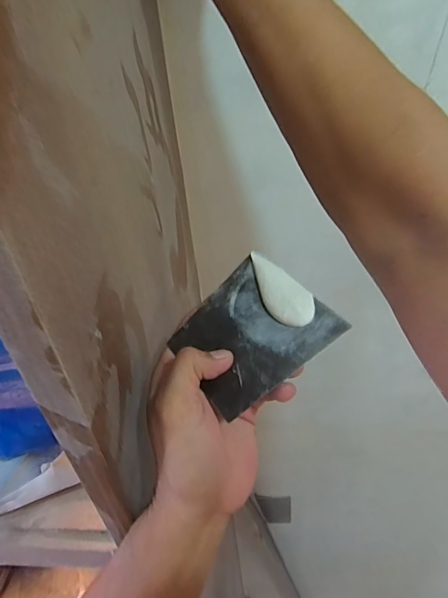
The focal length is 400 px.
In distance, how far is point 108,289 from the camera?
23.9cm

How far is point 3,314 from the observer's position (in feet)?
0.53

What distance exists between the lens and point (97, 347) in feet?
0.73

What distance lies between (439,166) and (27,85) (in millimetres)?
206

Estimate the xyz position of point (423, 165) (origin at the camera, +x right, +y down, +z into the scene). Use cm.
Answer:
(11.1, -7.4, 22.4)

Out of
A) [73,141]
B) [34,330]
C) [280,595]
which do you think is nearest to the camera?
[34,330]

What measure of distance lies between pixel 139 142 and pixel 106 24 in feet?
0.26

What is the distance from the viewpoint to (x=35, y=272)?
0.16 metres

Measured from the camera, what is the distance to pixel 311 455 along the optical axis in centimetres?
85.6

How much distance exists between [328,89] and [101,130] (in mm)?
137

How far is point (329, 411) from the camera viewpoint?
32.34 inches

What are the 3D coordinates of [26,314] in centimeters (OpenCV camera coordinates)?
(-8.0, 0.6, 16.4)

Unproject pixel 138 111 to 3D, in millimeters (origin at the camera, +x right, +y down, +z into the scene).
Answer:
(-65, -141, 304)

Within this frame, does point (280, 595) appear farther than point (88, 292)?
Yes

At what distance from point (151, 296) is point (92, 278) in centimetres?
11.3

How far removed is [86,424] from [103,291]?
0.238 ft

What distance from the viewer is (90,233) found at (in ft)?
0.71

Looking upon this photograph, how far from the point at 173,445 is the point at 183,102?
0.34 metres

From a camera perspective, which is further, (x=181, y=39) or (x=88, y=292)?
(x=181, y=39)

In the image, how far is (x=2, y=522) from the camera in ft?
1.05

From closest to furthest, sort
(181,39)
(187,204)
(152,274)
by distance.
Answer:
(152,274)
(181,39)
(187,204)

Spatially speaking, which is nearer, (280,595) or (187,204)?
(187,204)

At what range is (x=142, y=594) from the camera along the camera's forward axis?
0.25m
